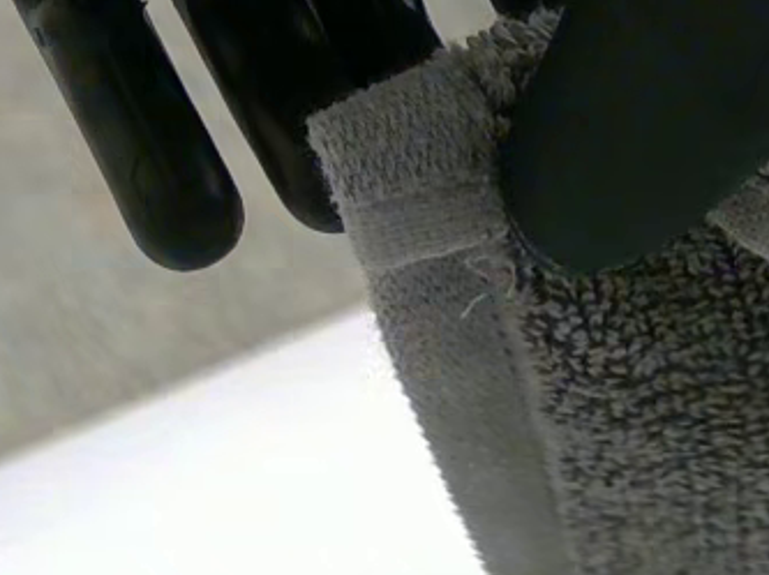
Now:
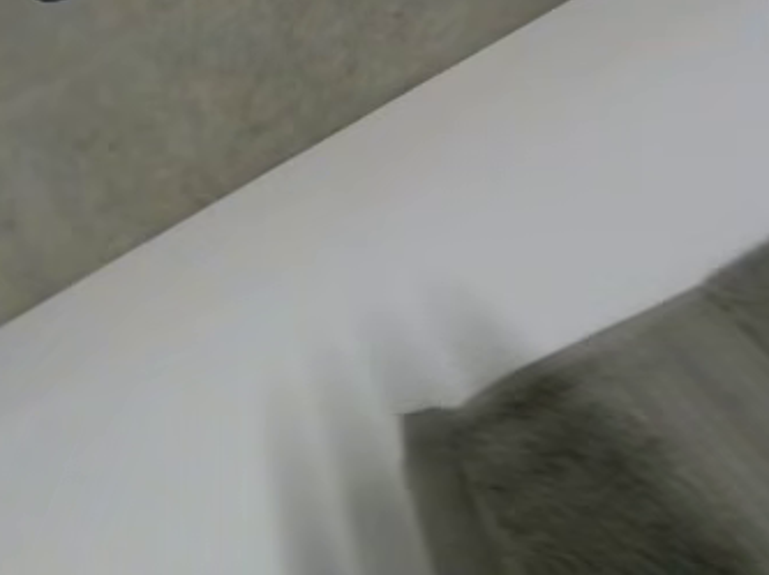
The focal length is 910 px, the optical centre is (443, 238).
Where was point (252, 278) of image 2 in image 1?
[169, 474]
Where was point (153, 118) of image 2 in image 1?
[104, 320]
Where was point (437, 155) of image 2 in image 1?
[341, 383]
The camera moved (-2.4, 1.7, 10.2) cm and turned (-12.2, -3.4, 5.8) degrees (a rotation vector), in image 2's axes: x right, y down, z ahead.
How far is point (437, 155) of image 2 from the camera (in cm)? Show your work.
In image 1: (341, 383)
Lens distortion: small
Corrected for the turn = (341, 383) rotated by (12.2, 3.4, -5.8) degrees = (402, 195)
Parallax in y = 195 − 155 = 40 px
Pixels from centre = 195 − 238 = -43 px
Depth = (focal length × move down − pixels from centre × move ahead) ÷ parallax = (910 × 1.7 − (-43) × 10.2) ÷ 40 = (1547 − (-438.6)) ÷ 40 = 1985.6 ÷ 40 = 49.6 cm
